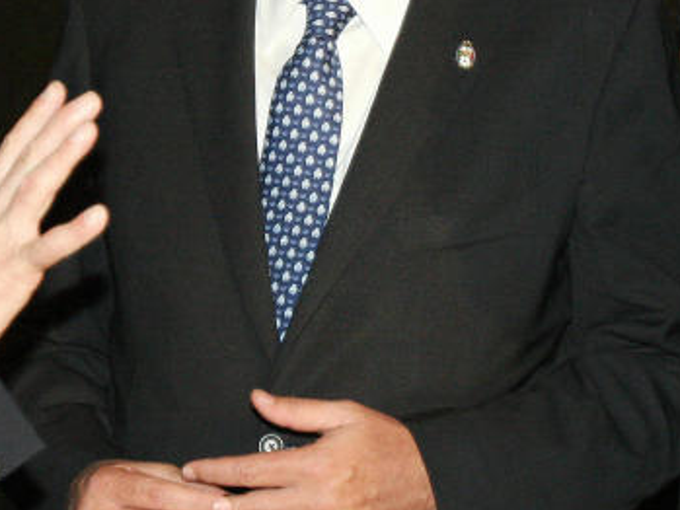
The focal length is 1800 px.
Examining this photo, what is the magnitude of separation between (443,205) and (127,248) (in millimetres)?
413

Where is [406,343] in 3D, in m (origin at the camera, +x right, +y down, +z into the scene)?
(0.08, 0.11, 2.18)

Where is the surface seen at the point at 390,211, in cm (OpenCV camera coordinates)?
(6, -5, 220)

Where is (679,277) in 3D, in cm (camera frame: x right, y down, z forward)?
(42, 3, 226)

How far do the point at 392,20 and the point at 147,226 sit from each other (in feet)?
1.37

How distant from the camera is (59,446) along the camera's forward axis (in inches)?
88.7

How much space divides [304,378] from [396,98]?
1.22 ft

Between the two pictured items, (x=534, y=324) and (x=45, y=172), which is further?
(x=534, y=324)

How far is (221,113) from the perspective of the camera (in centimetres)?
230

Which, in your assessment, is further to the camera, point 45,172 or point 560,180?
point 560,180

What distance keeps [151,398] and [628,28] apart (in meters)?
0.77

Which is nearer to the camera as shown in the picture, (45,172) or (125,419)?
(45,172)

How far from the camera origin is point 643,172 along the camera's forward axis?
2.27 m

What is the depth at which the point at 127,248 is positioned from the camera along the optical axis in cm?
231

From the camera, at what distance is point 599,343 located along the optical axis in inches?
88.4

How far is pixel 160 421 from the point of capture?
2244 millimetres

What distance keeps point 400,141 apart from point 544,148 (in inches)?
7.3

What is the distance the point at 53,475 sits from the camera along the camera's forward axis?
2233 mm

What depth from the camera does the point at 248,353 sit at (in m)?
2.20

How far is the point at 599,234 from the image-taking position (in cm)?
226

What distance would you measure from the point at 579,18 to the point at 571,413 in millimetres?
510
